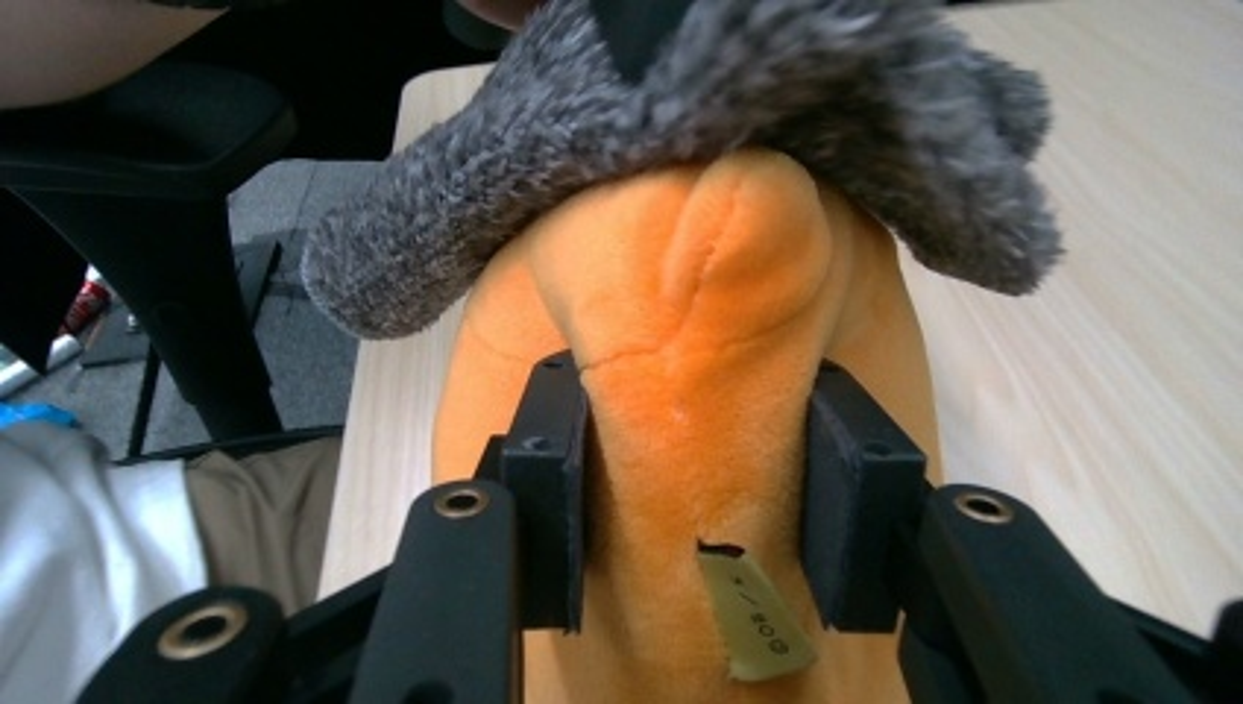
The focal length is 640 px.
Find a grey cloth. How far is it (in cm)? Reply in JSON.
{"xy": [851, 83], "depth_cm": 8.3}
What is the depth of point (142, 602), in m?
0.266
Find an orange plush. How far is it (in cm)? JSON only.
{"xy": [731, 286], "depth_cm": 7.8}
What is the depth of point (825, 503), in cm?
7.8
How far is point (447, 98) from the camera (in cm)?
42.5
